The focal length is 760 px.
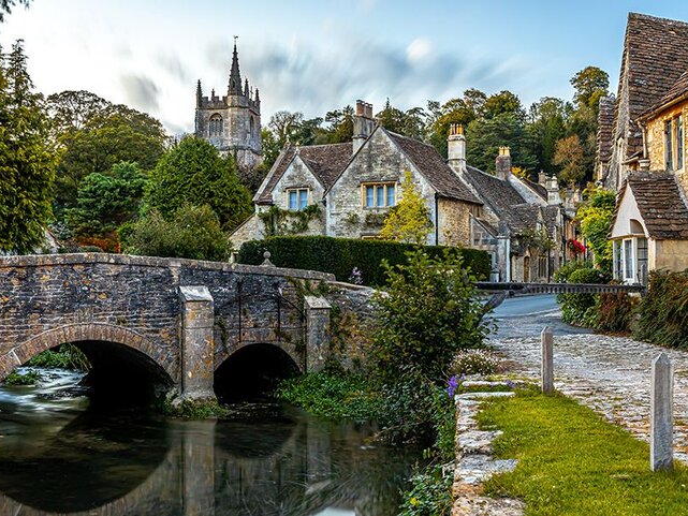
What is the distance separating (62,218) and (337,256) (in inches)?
1432

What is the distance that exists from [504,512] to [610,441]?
190cm

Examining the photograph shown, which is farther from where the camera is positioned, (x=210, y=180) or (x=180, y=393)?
(x=210, y=180)

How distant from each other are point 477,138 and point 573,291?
55.8 meters

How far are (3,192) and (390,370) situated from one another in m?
13.9

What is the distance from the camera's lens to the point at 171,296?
17573 millimetres

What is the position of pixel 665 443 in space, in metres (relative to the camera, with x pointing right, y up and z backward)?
(2.23, -1.29, -5.21)

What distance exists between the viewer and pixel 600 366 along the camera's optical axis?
494 inches

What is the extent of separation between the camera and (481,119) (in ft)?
251

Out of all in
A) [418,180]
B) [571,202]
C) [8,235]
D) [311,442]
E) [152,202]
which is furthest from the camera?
[571,202]

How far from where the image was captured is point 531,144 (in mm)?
74420

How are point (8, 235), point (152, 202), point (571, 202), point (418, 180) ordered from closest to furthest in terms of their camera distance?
point (8, 235) → point (418, 180) → point (152, 202) → point (571, 202)

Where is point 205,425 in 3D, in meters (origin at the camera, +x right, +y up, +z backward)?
(-2.93, -3.55, -16.35)

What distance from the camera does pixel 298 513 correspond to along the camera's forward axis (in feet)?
36.3

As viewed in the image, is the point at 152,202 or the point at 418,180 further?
the point at 152,202

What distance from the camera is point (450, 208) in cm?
3680

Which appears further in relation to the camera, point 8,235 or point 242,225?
point 242,225

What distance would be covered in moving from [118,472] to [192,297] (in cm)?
495

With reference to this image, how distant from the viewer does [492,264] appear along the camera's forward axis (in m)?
38.7

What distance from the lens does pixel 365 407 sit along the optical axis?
16918 millimetres

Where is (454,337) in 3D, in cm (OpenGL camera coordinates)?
(200, -143, -1373)

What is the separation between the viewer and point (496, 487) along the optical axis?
5.53 metres

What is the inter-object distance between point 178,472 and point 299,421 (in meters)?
4.10
